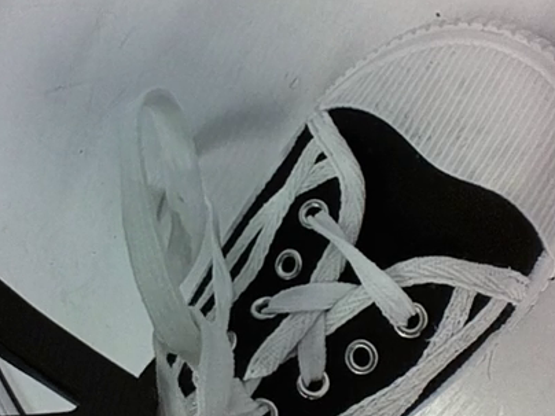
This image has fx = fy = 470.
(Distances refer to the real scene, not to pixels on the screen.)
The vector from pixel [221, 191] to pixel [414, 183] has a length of 10 centimeters.
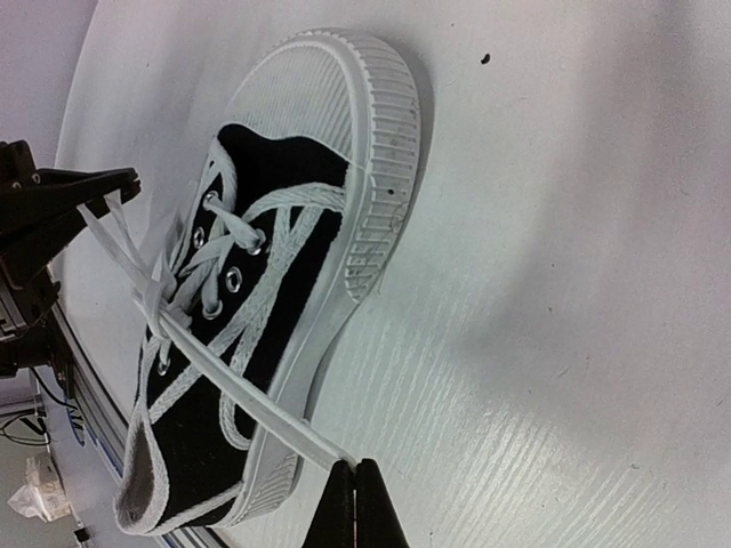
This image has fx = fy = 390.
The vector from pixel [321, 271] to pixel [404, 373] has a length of 6 centimeters.
